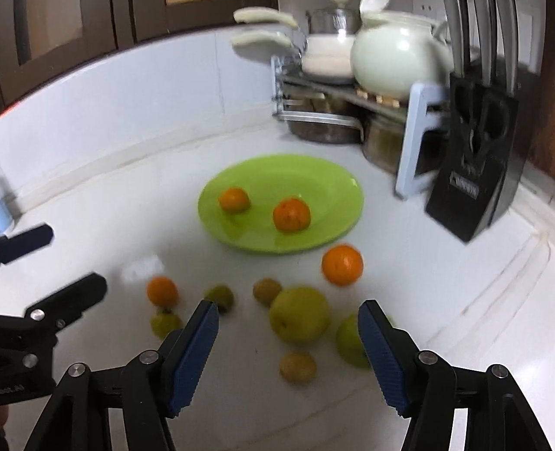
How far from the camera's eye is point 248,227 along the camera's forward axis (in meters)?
0.325

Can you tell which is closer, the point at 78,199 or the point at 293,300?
the point at 293,300

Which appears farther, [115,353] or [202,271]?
[202,271]

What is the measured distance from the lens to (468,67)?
186 millimetres

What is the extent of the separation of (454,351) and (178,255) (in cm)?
31.6

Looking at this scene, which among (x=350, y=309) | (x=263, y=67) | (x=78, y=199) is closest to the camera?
(x=350, y=309)

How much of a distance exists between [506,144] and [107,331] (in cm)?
45.6

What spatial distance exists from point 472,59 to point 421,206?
221mm

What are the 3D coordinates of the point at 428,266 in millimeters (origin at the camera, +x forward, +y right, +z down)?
(265, 170, 45)

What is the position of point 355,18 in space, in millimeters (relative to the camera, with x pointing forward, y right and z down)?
(360, 135, -375)

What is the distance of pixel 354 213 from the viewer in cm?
31.2

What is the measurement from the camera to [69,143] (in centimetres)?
44.6

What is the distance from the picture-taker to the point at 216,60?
0.498 metres

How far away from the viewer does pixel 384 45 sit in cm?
26.5

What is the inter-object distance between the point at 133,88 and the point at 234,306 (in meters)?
0.501

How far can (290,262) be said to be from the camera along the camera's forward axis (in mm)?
287

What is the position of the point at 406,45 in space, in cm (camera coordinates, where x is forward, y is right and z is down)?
(24.9, 15.7, -22.6)

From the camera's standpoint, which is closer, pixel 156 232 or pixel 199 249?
pixel 199 249

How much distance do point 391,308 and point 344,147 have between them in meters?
0.358

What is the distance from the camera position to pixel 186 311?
0.245 meters

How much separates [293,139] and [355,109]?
0.146 metres

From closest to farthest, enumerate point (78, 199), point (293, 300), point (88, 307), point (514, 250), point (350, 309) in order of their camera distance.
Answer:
1. point (88, 307)
2. point (293, 300)
3. point (350, 309)
4. point (514, 250)
5. point (78, 199)

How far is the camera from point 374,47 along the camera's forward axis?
0.909ft
